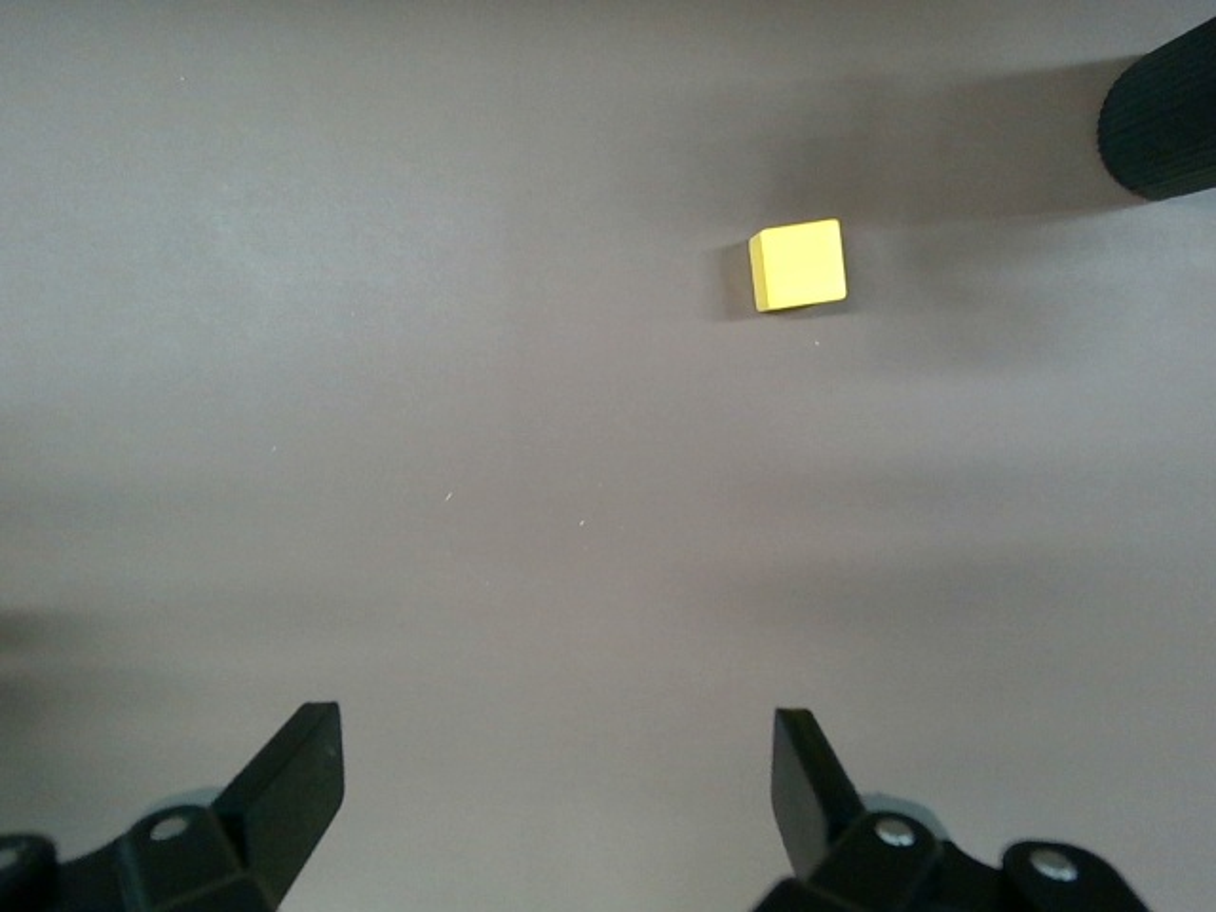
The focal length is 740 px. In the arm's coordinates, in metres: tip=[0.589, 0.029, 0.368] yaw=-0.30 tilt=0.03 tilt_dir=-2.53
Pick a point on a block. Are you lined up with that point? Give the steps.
Block: at (797, 265)
Going straight down, the gripper lands at: (601, 470)
Gap right in the picture ≈ 0.125 m
Gap up in the picture ≈ 0.138 m
Picture right, in the arm's axes = (cos(yaw), sin(yaw)) = (cos(-0.30), sin(-0.30)) = (0.955, -0.296)
Picture up, in the arm's axes = (-sin(yaw), cos(yaw)) = (0.296, 0.955)
Move = gap right × picture right + gap up × picture up = 0.125 × (0.955, -0.296) + 0.138 × (0.296, 0.955) = (0.160, 0.095) m
New position = tip + move = (0.589, 0.029) + (0.160, 0.095) = (0.749, 0.124) m
Distance to move = √(0.160² + 0.095²) = 0.186 m
Lined up (within 0.02 m)? 0.186 ≥ 0.02, so no
